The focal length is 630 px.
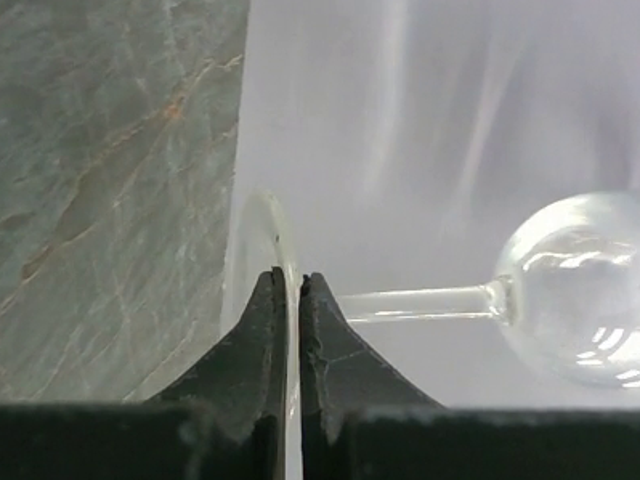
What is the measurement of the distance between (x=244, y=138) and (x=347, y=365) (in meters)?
0.180

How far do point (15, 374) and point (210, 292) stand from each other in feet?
0.392

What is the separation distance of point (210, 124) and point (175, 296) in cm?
6.4

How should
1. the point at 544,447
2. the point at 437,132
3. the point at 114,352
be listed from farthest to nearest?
the point at 437,132 → the point at 114,352 → the point at 544,447

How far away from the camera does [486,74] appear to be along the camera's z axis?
25.9 centimetres

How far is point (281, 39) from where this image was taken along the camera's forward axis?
10.41 inches

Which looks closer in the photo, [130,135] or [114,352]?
[130,135]

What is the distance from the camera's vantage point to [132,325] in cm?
20.2

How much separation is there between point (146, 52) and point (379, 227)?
6.51 inches

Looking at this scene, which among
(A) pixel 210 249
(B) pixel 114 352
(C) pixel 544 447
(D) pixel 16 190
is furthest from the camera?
(A) pixel 210 249

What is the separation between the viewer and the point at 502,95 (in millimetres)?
261

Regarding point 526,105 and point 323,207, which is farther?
point 323,207

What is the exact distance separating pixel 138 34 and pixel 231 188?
101 millimetres

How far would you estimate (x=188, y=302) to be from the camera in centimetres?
24.4

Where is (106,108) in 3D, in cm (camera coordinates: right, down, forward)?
(-5.4, -3.3, 15.5)

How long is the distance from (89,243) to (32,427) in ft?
0.456

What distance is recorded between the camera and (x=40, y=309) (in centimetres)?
15.2

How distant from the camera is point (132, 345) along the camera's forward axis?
206 mm

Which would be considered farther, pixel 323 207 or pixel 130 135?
pixel 323 207

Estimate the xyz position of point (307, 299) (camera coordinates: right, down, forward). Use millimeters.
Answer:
(-3, 11, 123)

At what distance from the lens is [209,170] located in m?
0.227

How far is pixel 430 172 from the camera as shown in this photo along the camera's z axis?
28.5 centimetres

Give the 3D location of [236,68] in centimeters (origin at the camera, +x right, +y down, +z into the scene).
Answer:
(-3.0, -6.3, 22.6)
